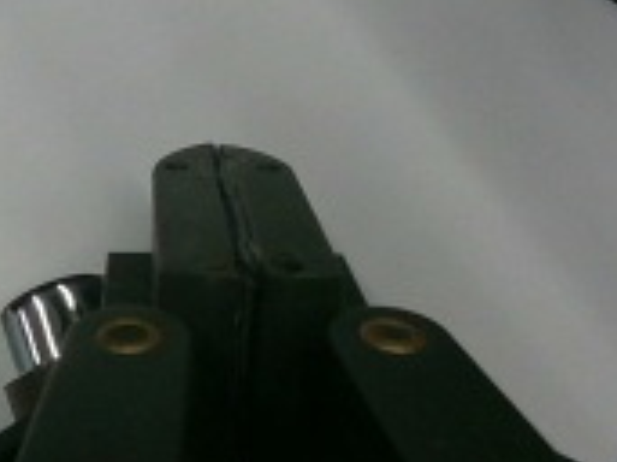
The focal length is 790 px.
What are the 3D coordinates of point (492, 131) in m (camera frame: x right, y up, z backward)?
(0.029, 0.017, -0.137)

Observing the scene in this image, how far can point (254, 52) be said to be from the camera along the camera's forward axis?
13.2 cm

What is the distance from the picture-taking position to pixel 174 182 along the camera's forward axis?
0.295 ft

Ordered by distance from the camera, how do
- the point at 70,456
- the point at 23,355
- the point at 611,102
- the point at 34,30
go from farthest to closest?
the point at 611,102 → the point at 34,30 → the point at 23,355 → the point at 70,456

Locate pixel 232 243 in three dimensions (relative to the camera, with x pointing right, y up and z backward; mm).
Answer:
(-8, -1, -79)

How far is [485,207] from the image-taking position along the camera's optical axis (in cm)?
13.2

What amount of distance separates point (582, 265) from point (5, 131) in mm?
93

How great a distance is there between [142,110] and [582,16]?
0.265 ft

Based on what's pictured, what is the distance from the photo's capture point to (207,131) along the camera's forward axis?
125 mm

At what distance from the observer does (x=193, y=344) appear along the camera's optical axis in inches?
2.75

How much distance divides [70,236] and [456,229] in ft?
0.197

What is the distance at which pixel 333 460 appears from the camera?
0.237ft

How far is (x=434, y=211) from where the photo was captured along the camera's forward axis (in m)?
0.130

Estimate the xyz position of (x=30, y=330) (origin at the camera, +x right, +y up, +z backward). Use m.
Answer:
(-0.035, -0.013, -0.096)

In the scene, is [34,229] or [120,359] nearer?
[120,359]

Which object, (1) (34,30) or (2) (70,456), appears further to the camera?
(1) (34,30)

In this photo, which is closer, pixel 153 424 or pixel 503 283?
pixel 153 424

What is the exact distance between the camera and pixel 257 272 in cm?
7.5

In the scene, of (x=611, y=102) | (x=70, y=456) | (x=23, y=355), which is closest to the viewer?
(x=70, y=456)

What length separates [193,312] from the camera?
0.075m

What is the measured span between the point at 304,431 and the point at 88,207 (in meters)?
0.055

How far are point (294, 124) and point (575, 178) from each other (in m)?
0.046
